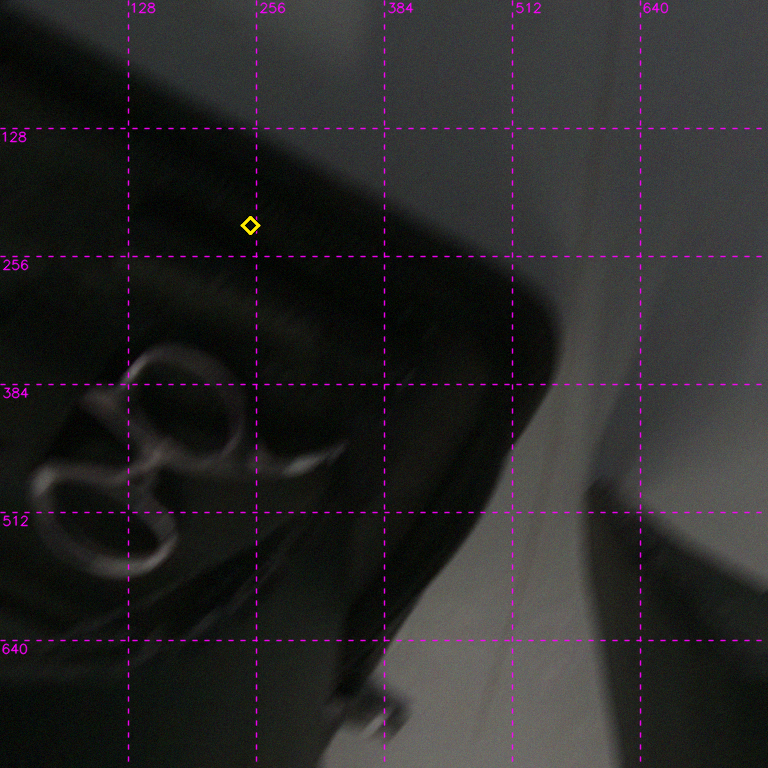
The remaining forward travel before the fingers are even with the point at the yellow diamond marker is 22 millimetres.
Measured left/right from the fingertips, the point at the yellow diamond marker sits 37 millimetres to the left.
